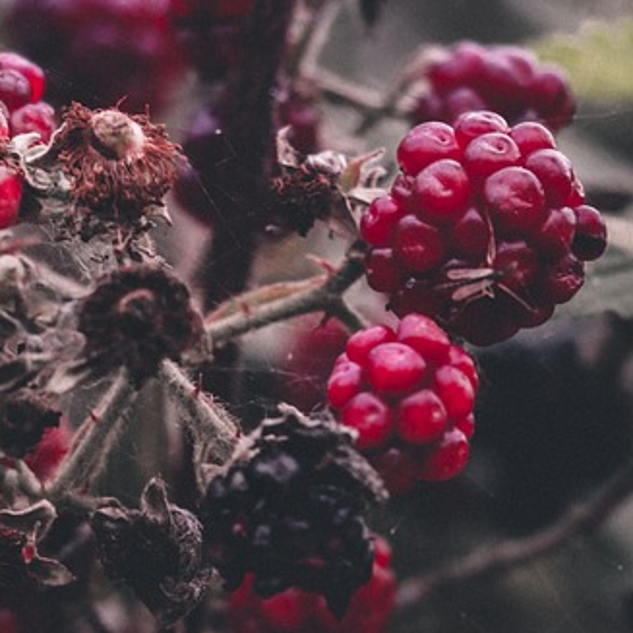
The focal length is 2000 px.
The ripe blackberry at (481, 227) less wide than 0.039 metres?
Options: No | Yes
Yes
Determine whether the dark purple blackberry at (293, 512) is narrower than 0.03 metres.
Options: No | Yes
Yes
I'm wondering how far the dark purple blackberry at (293, 512) is from the dried flower head at (153, 552). I need it in m.
0.011 metres
How far from the camera would you say the ripe blackberry at (481, 227) is?
Options: 0.145 metres | 0.215 metres | 0.317 metres
0.145 metres
